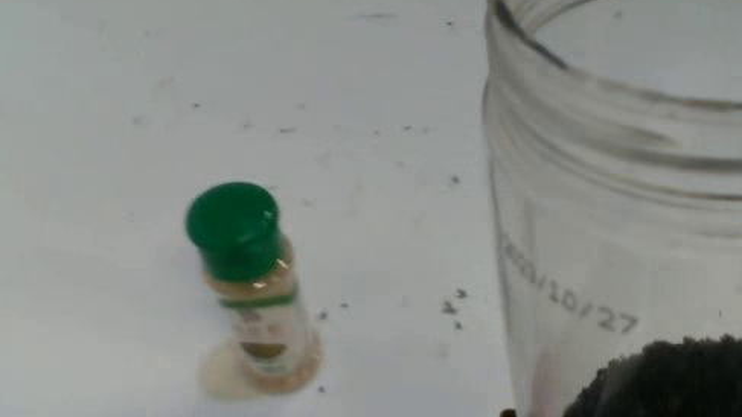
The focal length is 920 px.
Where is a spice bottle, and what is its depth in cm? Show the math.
Position in the image: (232, 219)
Endpoints: (219, 302), (294, 272)
Span in pixels = √((294 - 219)² + (302 - 272)²) = 81 px
True span ≈ 3.2 cm
Depth = focal length × true span / span in pixels = 920 × 3.2 / 81 = 36.3 cm
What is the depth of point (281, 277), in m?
0.379
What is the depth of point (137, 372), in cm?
44.0
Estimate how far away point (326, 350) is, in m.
0.442
